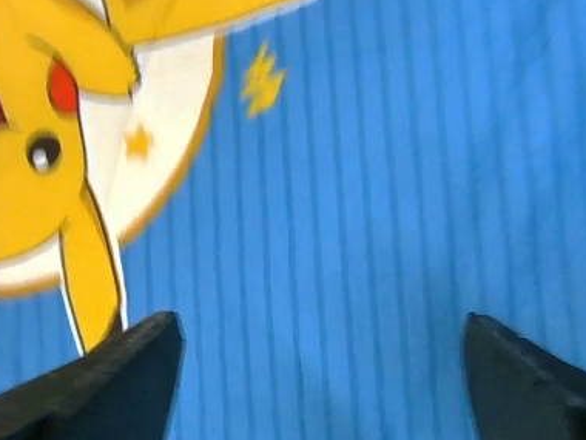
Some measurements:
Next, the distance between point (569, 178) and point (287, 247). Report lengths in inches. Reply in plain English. Point (569, 178) and point (287, 247) are 4.9 in apart.
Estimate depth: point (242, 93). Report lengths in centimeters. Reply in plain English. The depth of point (242, 93) is 28.7 cm.
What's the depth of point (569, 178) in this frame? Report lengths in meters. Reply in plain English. In camera coordinates, point (569, 178) has a depth of 0.247 m.
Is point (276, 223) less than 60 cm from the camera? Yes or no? yes
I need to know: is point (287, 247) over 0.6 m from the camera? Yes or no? no
